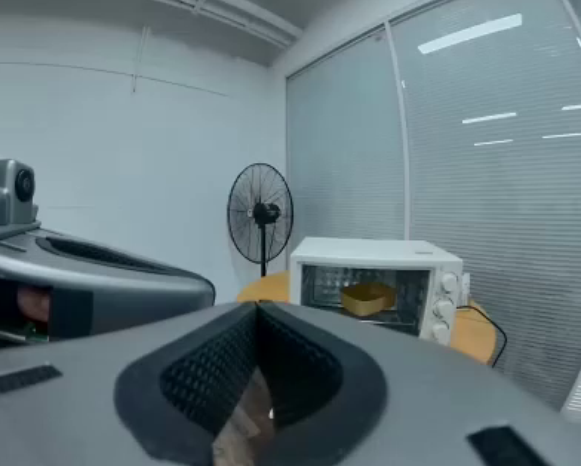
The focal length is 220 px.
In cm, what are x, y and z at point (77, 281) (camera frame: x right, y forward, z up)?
(-7.0, 5.7, -2.0)

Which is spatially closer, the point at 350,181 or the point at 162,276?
the point at 162,276

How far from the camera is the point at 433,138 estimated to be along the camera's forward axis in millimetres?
1068

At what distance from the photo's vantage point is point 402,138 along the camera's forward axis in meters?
1.203

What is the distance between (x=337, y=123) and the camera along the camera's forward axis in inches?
60.55

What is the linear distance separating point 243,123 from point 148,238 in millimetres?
1342

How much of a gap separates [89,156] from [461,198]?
2.360 meters

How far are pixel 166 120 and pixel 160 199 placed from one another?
655 millimetres

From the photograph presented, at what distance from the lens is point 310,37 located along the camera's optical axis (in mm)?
1561

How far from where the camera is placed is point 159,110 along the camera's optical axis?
1.435m

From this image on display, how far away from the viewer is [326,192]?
5.568 ft

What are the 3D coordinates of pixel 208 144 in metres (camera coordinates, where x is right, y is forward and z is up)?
(-0.708, 1.738, 0.754)

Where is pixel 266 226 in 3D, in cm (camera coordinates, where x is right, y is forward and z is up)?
(-19.7, 180.4, 5.2)

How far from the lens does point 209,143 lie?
174.6 centimetres

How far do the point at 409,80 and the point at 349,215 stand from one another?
3.148 feet

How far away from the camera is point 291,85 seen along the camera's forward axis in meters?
1.851

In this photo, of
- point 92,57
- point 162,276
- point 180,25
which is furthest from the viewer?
point 180,25

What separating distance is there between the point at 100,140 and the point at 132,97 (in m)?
0.437

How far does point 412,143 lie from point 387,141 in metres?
0.167

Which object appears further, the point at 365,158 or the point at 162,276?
the point at 365,158

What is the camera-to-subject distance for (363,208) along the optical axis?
146.7cm

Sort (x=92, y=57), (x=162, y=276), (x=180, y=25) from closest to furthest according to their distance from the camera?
(x=162, y=276)
(x=92, y=57)
(x=180, y=25)

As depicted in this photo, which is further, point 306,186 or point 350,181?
point 306,186
